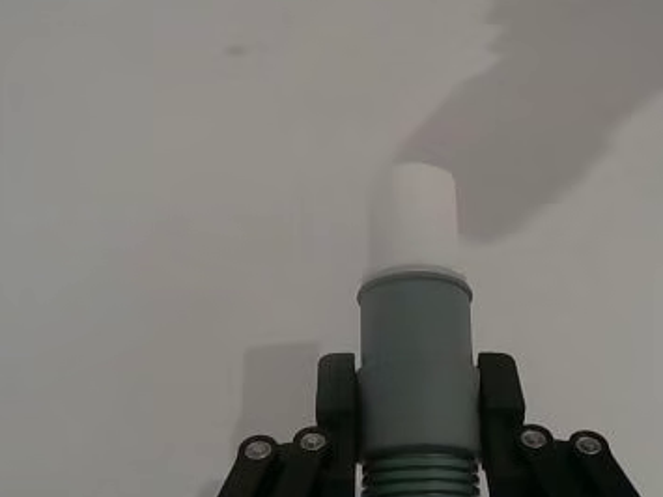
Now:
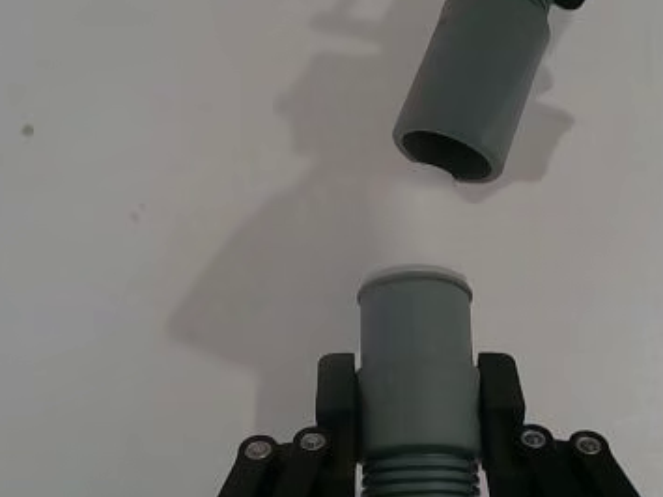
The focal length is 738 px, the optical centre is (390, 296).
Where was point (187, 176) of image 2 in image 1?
[455, 133]
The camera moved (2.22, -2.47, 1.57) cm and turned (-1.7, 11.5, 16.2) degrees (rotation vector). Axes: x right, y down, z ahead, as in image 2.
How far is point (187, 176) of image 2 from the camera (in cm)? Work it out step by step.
In image 1: (455, 133)
Lens distortion: small
Corrected for the turn = (455, 133) rotated by (1.7, -11.5, -16.2) degrees = (256, 118)
Shift in x = 256 - 187 = 69 px
Pixels from centre = 256 - 390 = -134 px
Depth = (focal length · move right - pixels from centre · move ahead) / shift = (738 · 2.22 - (-134) · 1.57) / 69 = (1638.36 - (-210.38)) / 69 = 1848.74 / 69 = 26.8 cm
